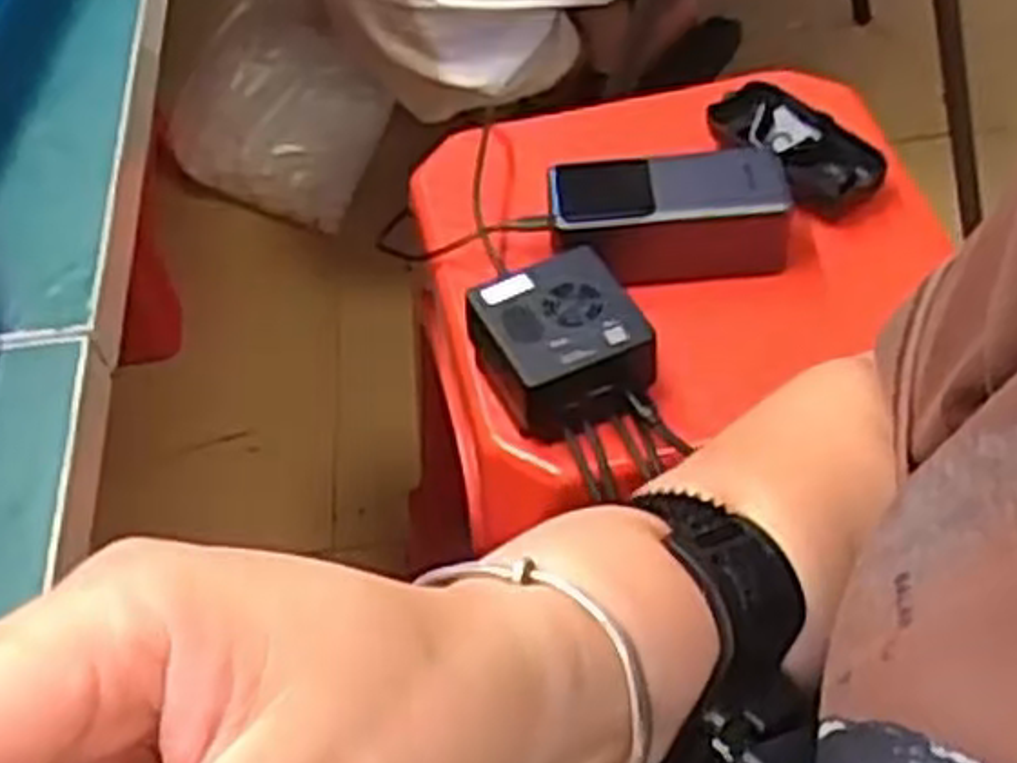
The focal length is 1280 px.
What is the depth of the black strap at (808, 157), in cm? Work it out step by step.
Opposite edges: (720, 98), (872, 199)
Physical size ≈ 10.9 cm
Size in the image = sqrt((872 - 720)^2 + (199 - 98)^2) = 182 px
Depth = focal length * physical size / size in the image = 1280 * 10.9 / 182 = 76.7 cm
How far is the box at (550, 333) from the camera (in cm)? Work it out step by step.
Opposite edges: (534, 264), (602, 420)
Physical size ≈ 8.8 cm
Size in the image = sqrt((602 - 534)^2 + (420 - 264)^2) = 170 px
Depth = focal length * physical size / size in the image = 1280 * 8.8 / 170 = 66.3 cm
